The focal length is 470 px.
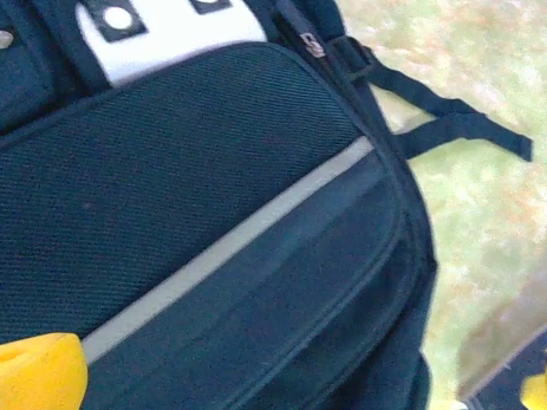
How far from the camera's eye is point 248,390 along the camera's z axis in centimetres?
21.6

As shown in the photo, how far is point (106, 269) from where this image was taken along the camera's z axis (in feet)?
0.693

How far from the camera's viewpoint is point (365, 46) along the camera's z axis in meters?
0.366

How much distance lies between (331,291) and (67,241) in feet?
0.416

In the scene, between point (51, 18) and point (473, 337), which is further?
point (473, 337)

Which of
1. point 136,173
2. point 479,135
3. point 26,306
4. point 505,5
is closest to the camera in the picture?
point 26,306

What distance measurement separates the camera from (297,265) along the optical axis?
0.237 meters

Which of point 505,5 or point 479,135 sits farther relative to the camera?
point 505,5

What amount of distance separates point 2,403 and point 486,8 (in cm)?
54.4

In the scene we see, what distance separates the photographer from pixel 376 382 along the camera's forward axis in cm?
24.1

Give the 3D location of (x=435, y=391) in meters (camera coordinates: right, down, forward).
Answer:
(0.108, 0.125, 0.306)

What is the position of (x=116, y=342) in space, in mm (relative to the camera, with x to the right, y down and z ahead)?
(-67, 58, 206)

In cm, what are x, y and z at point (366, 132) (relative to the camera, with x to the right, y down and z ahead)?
(5.6, -4.3, 27.5)

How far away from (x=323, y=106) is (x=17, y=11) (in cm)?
17.1

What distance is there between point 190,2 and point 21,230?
0.167 meters

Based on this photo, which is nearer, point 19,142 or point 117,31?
point 19,142

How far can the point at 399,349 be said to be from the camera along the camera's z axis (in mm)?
249

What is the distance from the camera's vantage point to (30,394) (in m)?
0.083

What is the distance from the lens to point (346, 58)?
33.0cm

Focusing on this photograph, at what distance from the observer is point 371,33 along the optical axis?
0.409m

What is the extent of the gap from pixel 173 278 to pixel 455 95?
0.320m

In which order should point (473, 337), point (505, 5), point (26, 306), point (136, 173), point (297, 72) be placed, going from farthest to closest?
point (505, 5)
point (473, 337)
point (297, 72)
point (136, 173)
point (26, 306)

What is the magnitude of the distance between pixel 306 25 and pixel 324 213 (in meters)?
0.146
